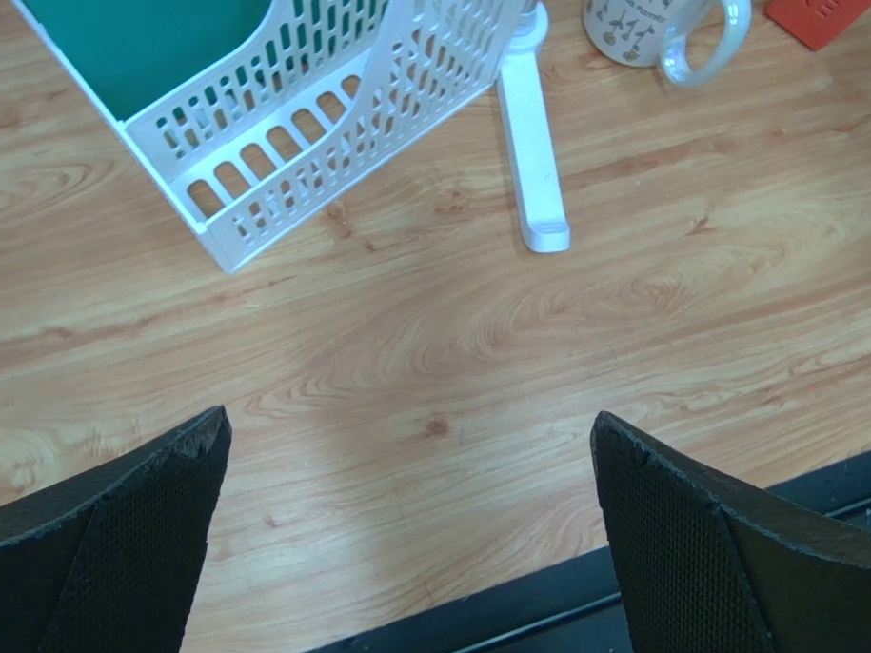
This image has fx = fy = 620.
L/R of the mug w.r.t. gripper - Right
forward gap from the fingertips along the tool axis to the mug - 39.5 cm
